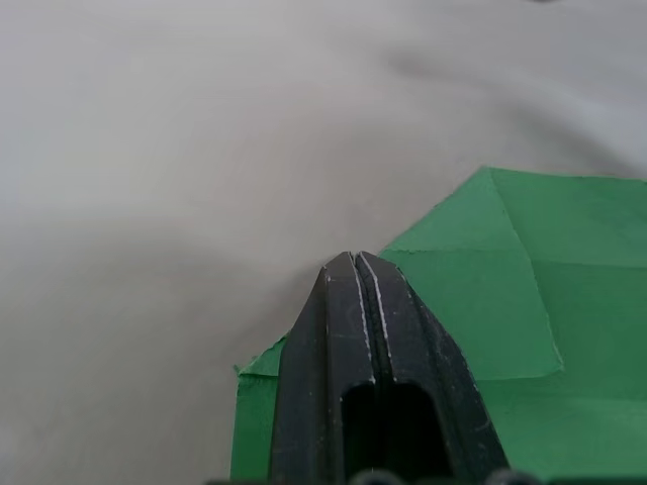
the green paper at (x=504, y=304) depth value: 10 cm
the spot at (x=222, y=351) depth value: 9 cm
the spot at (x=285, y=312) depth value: 10 cm
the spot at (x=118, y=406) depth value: 9 cm
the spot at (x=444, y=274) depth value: 10 cm
